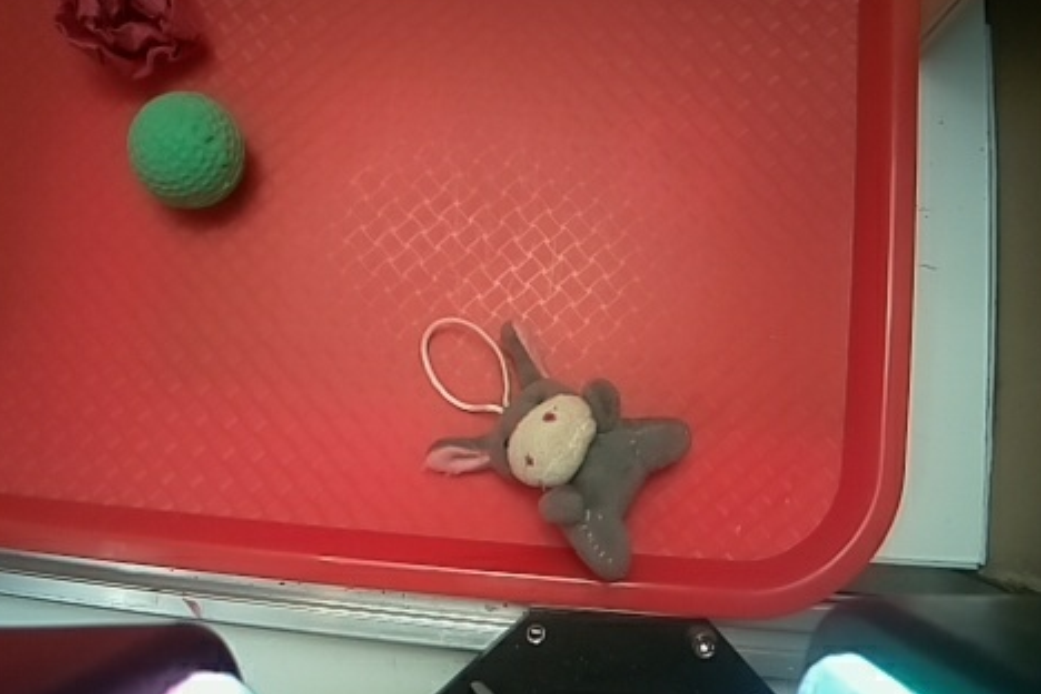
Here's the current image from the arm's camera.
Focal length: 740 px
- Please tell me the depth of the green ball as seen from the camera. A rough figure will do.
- 25cm
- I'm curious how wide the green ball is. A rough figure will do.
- 4cm
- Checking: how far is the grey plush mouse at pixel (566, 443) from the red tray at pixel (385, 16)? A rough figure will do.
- 19cm
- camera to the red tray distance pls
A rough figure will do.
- 29cm
